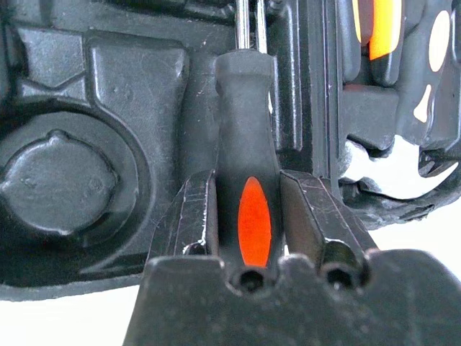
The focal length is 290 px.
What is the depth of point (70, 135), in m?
0.08
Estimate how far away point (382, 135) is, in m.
0.14
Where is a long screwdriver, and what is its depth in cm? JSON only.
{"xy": [248, 171], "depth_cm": 8.8}
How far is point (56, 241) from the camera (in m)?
0.08
